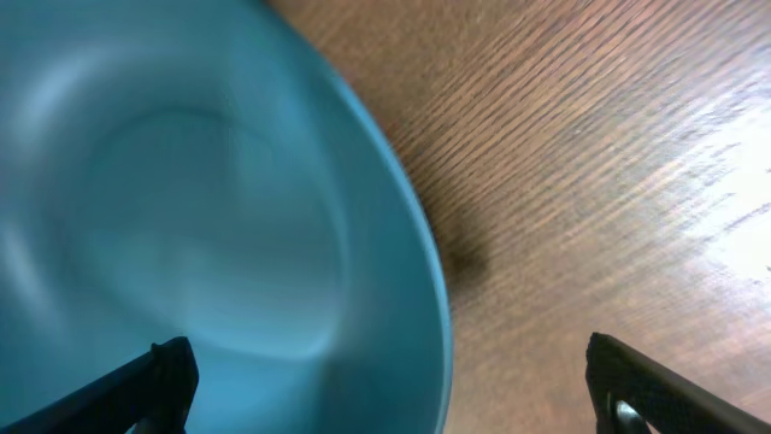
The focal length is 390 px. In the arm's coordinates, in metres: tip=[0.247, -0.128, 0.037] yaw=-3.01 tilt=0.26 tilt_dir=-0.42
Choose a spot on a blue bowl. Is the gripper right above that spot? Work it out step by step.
Blue bowl: pixel (212, 221)
Going straight down, the gripper lands at: (411, 275)
Error right in the picture ≈ -0.079 m
Error up in the picture ≈ 0.014 m
Picture right, in the arm's axes = (cos(yaw), sin(yaw)) = (cos(-3.01), sin(-3.01)) = (-0.991, -0.131)
Picture up, in the arm's axes = (-sin(yaw), cos(yaw)) = (0.131, -0.991)
Move = error right * picture right + error up * picture up = -0.079 * (-0.991, -0.131) + 0.014 * (0.131, -0.991) = (0.080, -0.004) m
Target = tip + move = (0.247, -0.128) + (0.080, -0.004) = (0.327, -0.132) m
Distance to move = sqrt(0.080^2 + (-0.004)^2) = 0.080 m
Lined up (within 0.02 m)? 0.080 >= 0.02, so no
